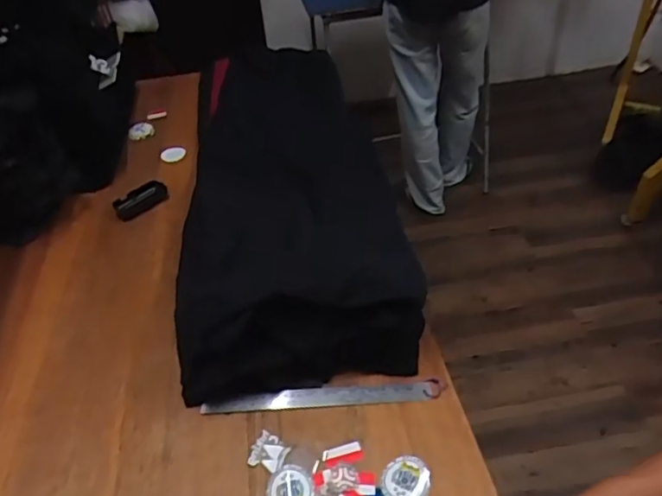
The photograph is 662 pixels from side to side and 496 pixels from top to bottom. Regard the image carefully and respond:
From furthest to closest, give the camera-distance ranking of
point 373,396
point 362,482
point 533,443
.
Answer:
1. point 533,443
2. point 373,396
3. point 362,482

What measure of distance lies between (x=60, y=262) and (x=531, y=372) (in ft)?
4.509

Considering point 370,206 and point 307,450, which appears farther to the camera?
point 370,206

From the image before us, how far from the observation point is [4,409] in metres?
0.824

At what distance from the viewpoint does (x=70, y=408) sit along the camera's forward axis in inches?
32.35

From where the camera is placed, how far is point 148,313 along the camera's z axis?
93.5 cm

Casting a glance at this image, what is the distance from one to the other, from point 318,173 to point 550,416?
41.08 inches

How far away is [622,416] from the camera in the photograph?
64.58 inches

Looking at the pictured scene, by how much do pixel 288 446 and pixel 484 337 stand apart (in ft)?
4.044

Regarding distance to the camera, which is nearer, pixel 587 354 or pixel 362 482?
pixel 362 482

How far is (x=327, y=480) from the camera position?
731 mm

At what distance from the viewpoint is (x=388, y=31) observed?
1860 millimetres

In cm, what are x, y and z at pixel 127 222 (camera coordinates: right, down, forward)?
(-40.4, -5.1, 114.2)

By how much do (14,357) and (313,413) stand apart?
0.469 metres

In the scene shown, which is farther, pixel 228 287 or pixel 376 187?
pixel 376 187

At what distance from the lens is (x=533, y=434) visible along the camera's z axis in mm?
1616

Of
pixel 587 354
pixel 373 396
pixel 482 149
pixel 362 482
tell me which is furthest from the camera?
pixel 482 149

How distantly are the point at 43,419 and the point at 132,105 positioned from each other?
0.898 meters

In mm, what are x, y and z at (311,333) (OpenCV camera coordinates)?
(-26, 115, 770)

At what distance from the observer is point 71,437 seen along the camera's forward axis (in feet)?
2.595

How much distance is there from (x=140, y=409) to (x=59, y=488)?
13.6cm

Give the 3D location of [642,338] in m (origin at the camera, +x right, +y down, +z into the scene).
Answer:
(1.006, 0.291, 1.859)

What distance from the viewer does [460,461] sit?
2.401ft
